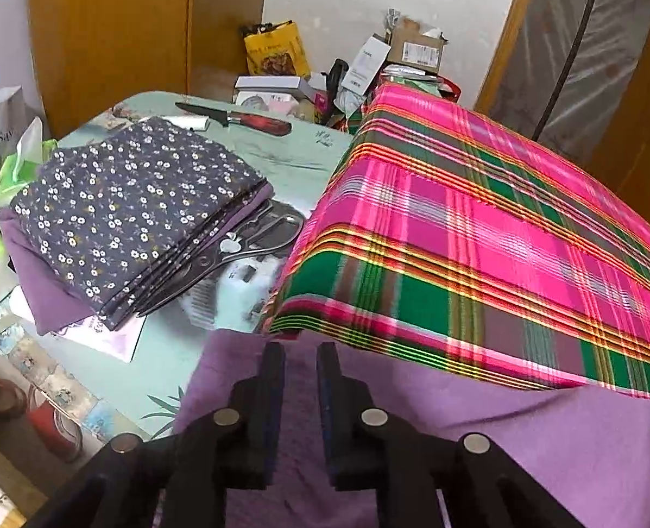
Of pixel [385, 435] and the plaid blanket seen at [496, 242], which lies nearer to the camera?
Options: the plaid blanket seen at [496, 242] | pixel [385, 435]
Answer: pixel [385, 435]
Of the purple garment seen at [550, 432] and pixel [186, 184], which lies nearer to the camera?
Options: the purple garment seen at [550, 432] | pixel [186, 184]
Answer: the purple garment seen at [550, 432]
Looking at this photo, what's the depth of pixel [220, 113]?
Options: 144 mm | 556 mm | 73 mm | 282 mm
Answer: 556 mm
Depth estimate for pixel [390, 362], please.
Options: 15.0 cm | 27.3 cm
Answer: 15.0 cm
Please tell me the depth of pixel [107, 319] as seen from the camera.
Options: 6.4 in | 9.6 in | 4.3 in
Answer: 9.6 in
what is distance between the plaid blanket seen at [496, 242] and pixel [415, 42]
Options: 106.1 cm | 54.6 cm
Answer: 106.1 cm
